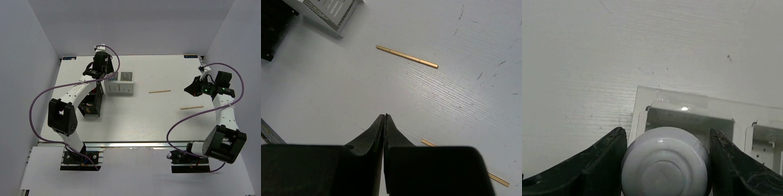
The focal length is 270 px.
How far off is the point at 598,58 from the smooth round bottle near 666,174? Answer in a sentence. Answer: My estimate is 27.6 cm.
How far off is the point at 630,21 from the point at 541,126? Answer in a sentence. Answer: My estimate is 17.9 cm.
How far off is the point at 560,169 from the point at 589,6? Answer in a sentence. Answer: My estimate is 33.0 cm.
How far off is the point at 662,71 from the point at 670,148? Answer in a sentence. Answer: My estimate is 25.4 cm.
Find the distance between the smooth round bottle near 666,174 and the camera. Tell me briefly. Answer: About 11.5 cm from the camera.
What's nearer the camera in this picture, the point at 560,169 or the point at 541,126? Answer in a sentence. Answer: The point at 560,169 is in front.
